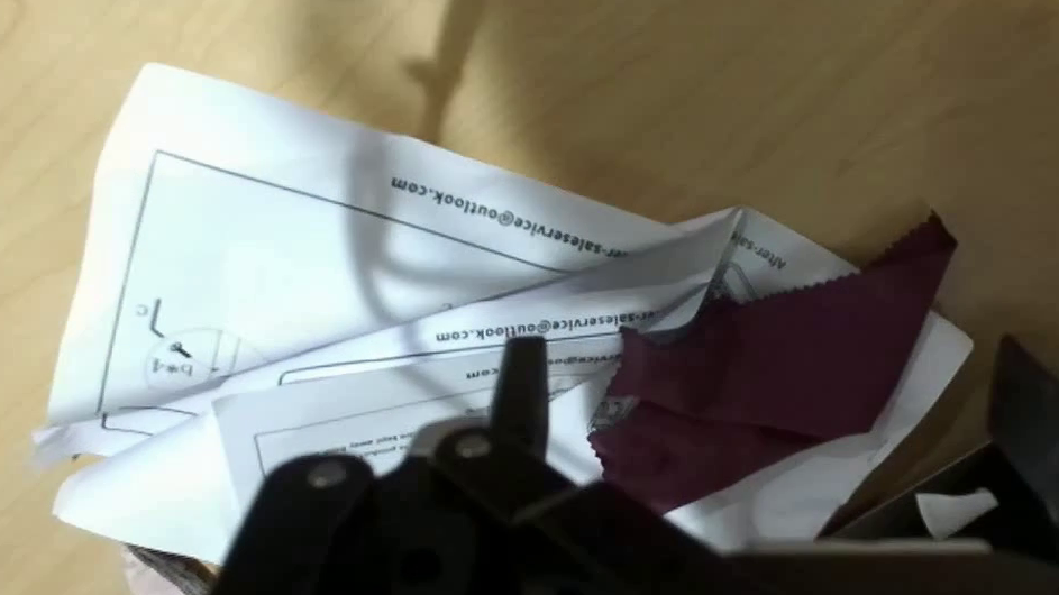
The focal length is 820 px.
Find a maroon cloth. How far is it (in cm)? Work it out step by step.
Pixel: (773, 382)
Edges: (589, 440), (924, 317)
Apparent size = sqrt((924 - 589)^2 + (440 - 317)^2) = 357 px
Actual size ≈ 13.1 cm
Depth = focal length * actual size / apparent size = 820 * 13.1 / 357 = 30.1 cm
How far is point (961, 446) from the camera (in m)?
0.33
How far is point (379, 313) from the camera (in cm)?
25.9
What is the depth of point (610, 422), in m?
0.32
